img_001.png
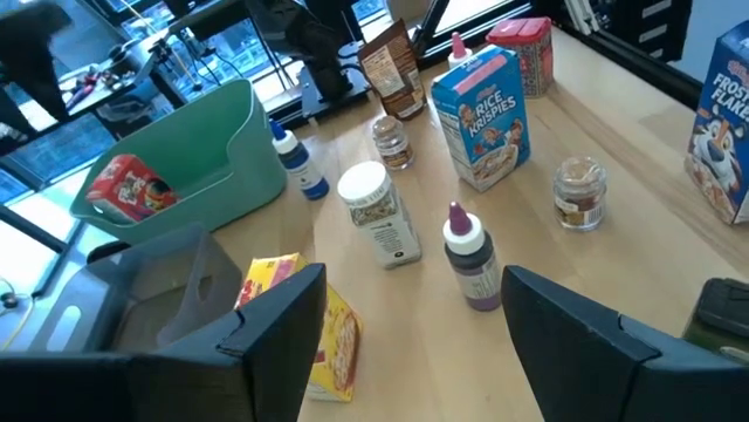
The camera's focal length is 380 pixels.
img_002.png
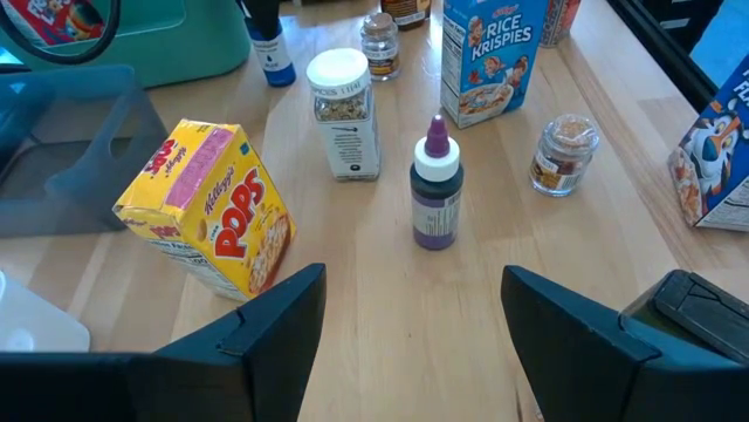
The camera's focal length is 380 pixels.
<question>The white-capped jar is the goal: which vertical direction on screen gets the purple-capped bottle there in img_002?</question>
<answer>up</answer>
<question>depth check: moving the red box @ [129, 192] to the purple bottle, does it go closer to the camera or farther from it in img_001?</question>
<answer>closer</answer>
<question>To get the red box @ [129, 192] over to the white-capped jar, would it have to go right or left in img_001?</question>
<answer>right</answer>
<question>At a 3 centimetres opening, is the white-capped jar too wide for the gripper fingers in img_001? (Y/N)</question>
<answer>Y</answer>
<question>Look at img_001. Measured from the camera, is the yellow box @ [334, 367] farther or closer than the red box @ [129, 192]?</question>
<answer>closer</answer>
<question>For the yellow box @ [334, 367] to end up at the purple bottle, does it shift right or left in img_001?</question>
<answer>right</answer>
